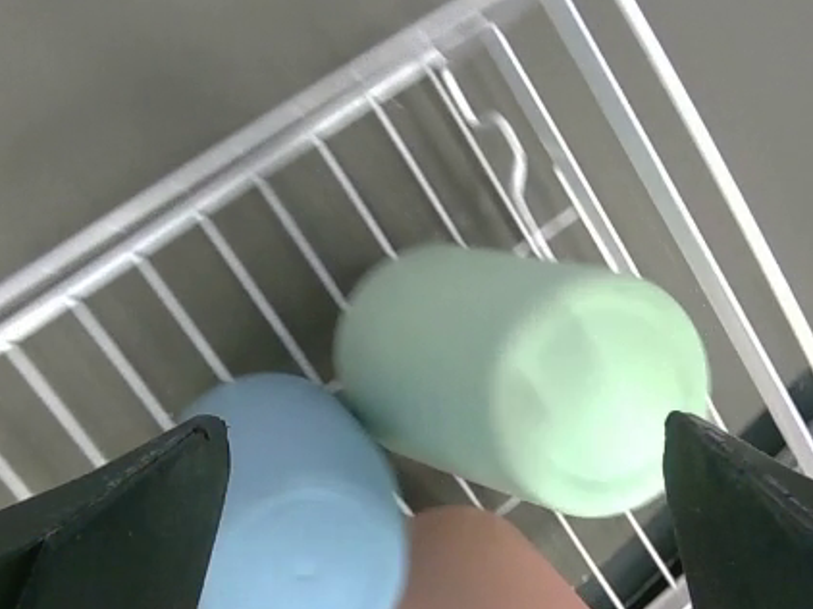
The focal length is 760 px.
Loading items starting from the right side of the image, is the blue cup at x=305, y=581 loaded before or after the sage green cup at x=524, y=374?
after
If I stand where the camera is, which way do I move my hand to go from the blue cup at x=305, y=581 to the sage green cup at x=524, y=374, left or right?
right
